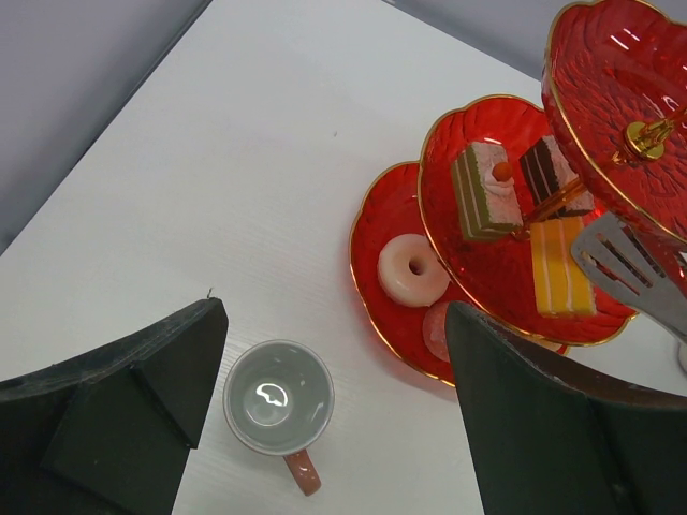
(1) Confirm or deny: the green layered cake @ column 490, row 215 is wider than 62 mm. (Y/N)
Solution: N
(2) distance from camera to the green layered cake @ column 490, row 215 in mm? A rough figure will do. Leave out the unit.
Solution: 281
(3) I'm trying to tell which is farther from the camera, the yellow cake @ column 564, row 292 or the pale doughnut @ column 413, row 278.
Solution: pale doughnut
(4) If you stretched a string from the yellow cake @ column 564, row 292 straight to the green layered cake @ column 490, row 215, how long would it be in mm? A rough figure will do. Leave out the unit.
Solution: 73
